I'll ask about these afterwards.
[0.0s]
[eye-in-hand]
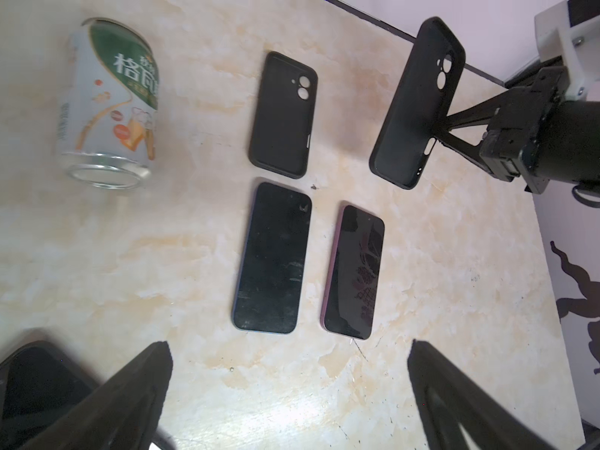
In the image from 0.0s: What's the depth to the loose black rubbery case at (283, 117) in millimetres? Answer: about 309 mm
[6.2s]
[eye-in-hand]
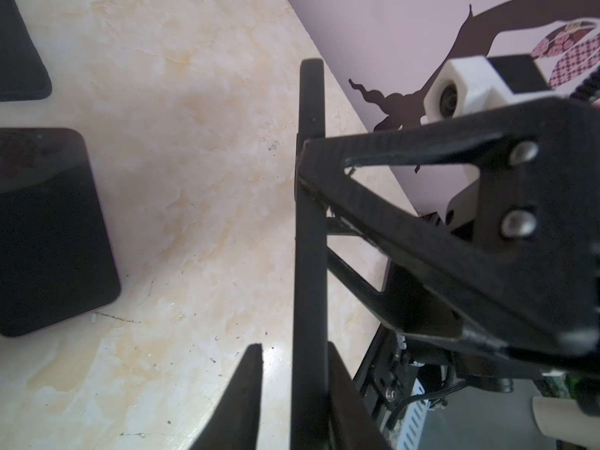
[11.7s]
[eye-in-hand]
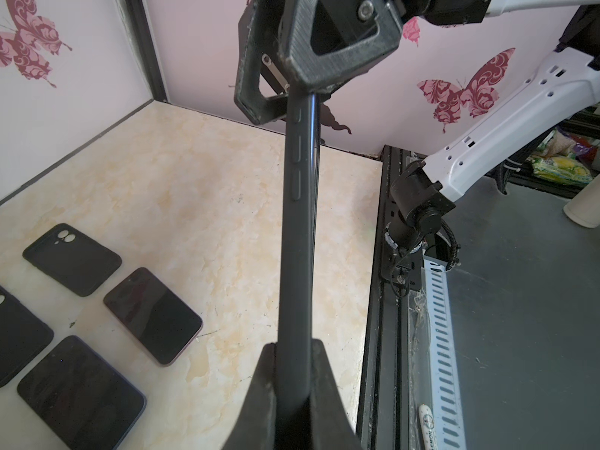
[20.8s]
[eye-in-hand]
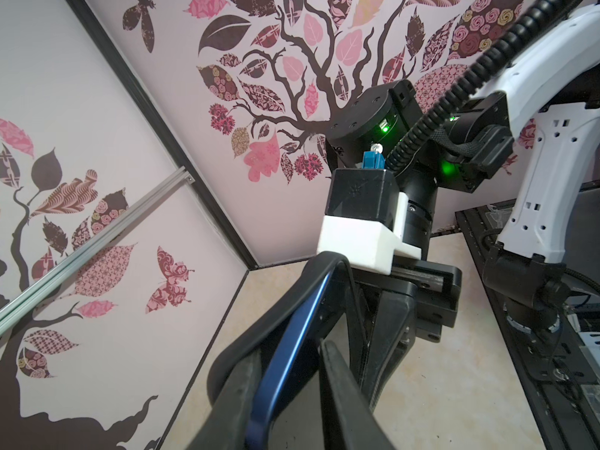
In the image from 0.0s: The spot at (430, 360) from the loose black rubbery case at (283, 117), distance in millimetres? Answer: about 287 mm
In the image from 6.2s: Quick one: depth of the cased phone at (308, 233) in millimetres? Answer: about 83 mm
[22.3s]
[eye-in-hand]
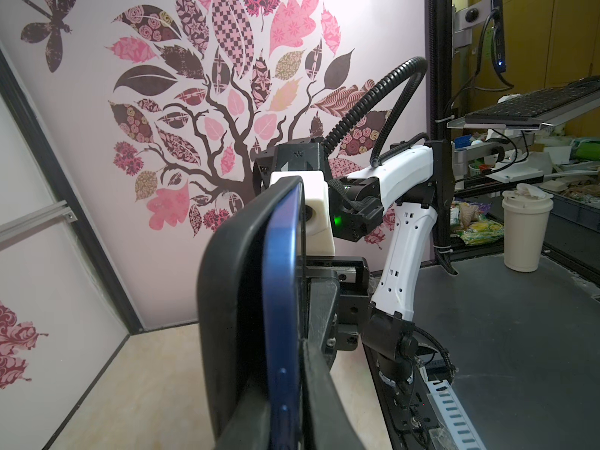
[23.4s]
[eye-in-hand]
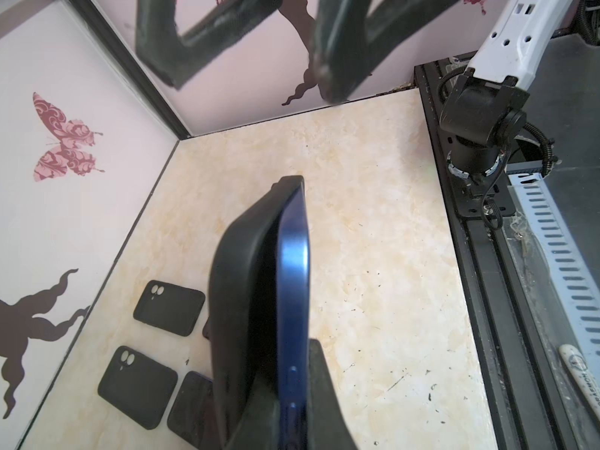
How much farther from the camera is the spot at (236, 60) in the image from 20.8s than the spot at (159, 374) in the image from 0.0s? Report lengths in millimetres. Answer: 543 mm
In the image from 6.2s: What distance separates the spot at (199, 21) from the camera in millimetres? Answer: about 343 mm
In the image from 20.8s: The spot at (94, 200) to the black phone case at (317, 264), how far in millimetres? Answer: about 717 mm
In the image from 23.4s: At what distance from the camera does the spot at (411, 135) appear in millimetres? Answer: about 510 mm
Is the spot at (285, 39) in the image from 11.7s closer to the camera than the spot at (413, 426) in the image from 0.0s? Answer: yes
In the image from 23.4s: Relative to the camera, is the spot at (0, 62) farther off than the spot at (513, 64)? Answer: yes
